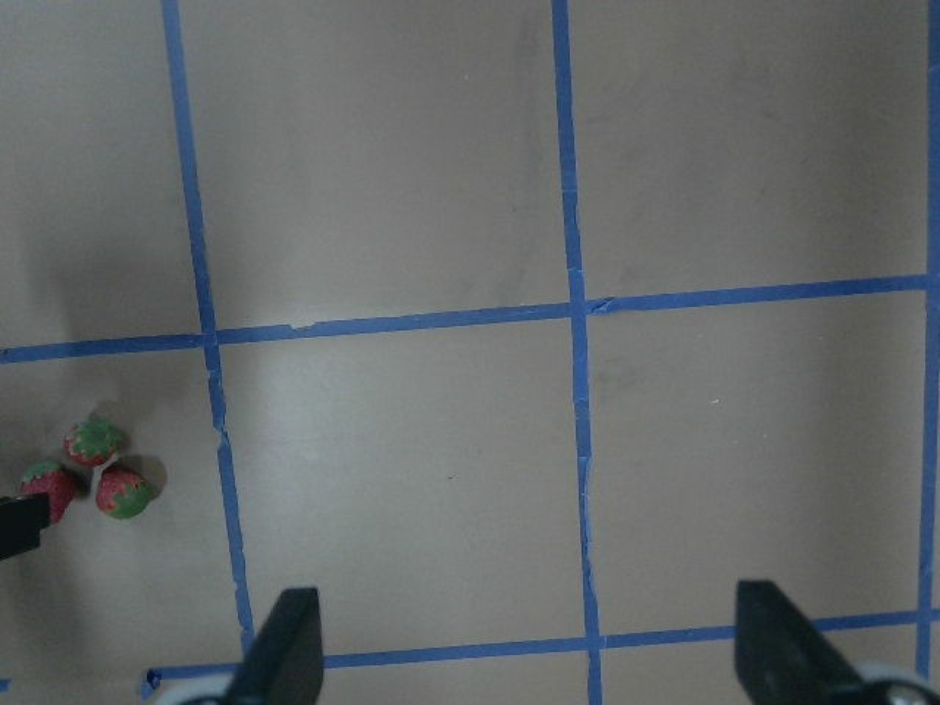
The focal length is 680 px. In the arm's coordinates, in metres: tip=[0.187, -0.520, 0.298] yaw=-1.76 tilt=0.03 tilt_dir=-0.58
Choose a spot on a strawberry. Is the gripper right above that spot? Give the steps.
Strawberry: pixel (47, 478)
Going straight down, the gripper lands at: (490, 405)
Gap right in the image ~ -0.289 m
Gap up in the image ~ -0.037 m
Image right, in the arm's axes = (cos(yaw), sin(yaw)) = (cos(-1.76), sin(-1.76)) = (-0.188, -0.982)
Image up, in the arm's axes = (-sin(yaw), cos(yaw)) = (0.982, -0.188)
Move = gap right * image right + gap up * image up = -0.289 * (-0.188, -0.982) + (-0.037) * (0.982, -0.188) = (0.018, 0.291) m
Target = tip + move = (0.187, -0.520) + (0.018, 0.291) = (0.205, -0.229) m
Length of the move = sqrt(0.018**2 + 0.291**2) = 0.292 m
Lined up (within 0.02 m)? 0.292 >= 0.02, so no
